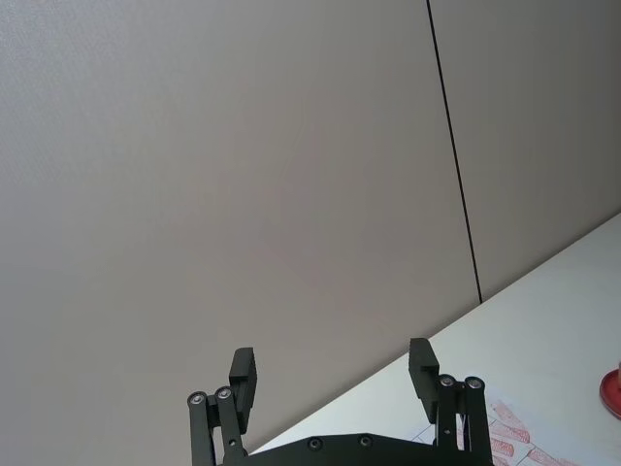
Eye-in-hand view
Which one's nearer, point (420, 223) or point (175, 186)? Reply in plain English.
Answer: Pretty sure it's point (175, 186).
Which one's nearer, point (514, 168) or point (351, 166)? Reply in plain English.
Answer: Pretty sure it's point (351, 166).
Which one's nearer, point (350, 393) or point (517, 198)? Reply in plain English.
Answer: Pretty sure it's point (350, 393).
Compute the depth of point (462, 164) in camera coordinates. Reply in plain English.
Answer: About 47.9 centimetres from the camera.
